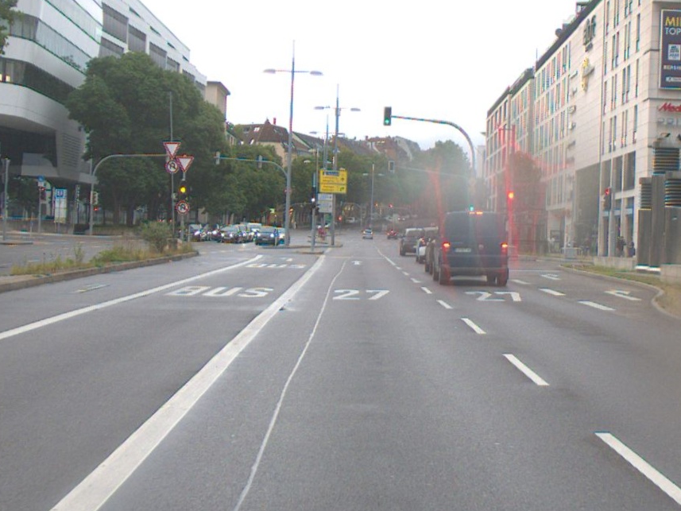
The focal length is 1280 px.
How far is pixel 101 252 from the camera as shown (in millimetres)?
45455

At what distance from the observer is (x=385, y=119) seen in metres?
71.0

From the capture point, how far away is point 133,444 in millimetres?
9338

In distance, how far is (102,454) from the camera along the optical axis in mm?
8921

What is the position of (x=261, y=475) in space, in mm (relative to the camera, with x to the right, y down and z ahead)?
(-500, 1338, 8254)

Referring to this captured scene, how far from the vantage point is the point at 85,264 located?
39.4 metres

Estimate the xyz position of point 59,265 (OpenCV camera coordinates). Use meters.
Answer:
(-8.31, 0.26, 38.41)

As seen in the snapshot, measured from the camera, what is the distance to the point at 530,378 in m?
13.5

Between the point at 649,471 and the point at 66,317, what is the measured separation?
13.8 metres

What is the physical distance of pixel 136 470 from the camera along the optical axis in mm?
8333

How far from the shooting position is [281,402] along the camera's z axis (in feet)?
37.9

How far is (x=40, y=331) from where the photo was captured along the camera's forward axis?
59.9 feet

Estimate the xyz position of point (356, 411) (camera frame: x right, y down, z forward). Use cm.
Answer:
(14, 128, 1106)
